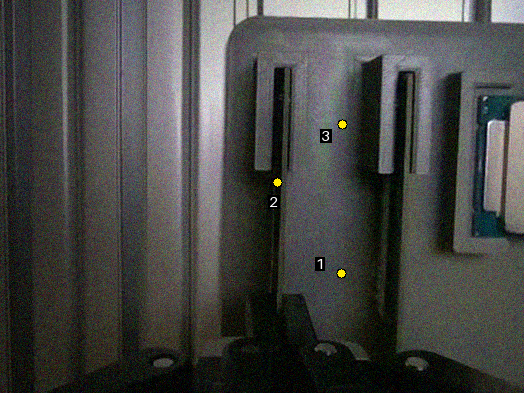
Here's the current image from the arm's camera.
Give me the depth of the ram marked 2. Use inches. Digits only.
6.4

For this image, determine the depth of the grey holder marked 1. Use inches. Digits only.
7.1

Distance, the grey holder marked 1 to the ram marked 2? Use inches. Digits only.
1.6

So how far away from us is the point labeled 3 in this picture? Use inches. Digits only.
6.8

